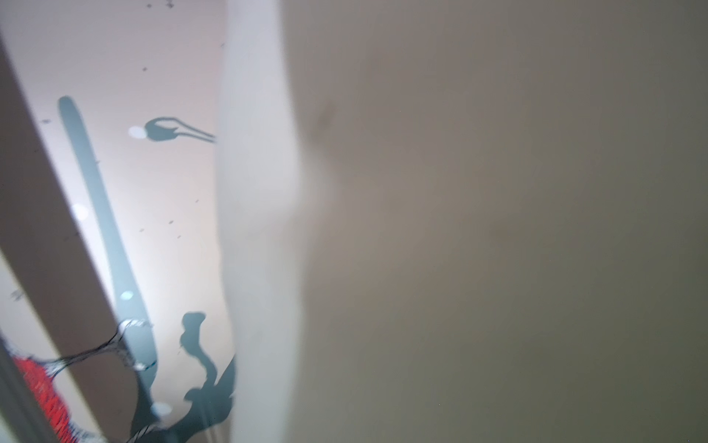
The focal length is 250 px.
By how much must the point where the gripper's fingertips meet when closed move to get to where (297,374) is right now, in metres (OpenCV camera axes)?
(-0.043, 0.058, 0.091)

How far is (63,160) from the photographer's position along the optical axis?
0.635 ft

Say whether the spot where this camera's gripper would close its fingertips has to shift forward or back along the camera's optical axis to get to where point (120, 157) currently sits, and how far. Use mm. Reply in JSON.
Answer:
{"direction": "forward", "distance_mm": 107}

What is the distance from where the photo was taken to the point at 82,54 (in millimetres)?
179

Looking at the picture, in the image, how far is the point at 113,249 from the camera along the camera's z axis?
0.218 meters

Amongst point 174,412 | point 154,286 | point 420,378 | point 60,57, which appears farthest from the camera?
point 174,412

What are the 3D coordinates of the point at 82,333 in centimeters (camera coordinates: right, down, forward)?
(-25.0, 9.8, 22.8)

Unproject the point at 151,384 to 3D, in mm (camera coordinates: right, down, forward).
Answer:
(-214, 162, 262)

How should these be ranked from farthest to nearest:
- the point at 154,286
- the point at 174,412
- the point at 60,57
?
1. the point at 174,412
2. the point at 154,286
3. the point at 60,57

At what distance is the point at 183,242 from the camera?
0.232m

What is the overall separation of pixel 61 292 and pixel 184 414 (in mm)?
175

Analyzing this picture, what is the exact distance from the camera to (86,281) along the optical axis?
0.218m

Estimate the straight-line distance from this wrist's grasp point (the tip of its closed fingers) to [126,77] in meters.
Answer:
0.249

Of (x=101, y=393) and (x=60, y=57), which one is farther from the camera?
(x=101, y=393)

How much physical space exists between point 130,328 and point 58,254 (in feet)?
0.276

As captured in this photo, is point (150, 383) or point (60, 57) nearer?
point (60, 57)

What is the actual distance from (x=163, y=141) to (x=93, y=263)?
0.119 m

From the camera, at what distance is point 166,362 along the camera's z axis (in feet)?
0.853

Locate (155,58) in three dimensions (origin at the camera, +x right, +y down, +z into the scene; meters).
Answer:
(-0.152, -0.115, 0.189)

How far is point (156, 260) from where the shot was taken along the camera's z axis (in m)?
0.230

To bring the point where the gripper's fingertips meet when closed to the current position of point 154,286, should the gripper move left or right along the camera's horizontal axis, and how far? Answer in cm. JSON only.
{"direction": "left", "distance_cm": 19.0}

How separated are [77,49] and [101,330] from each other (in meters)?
0.220

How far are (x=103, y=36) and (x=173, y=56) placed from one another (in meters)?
0.043

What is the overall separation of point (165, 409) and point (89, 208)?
0.217 meters

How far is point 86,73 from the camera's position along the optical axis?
0.598ft

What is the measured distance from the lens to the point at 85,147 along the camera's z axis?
0.640ft

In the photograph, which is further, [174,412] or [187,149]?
[174,412]
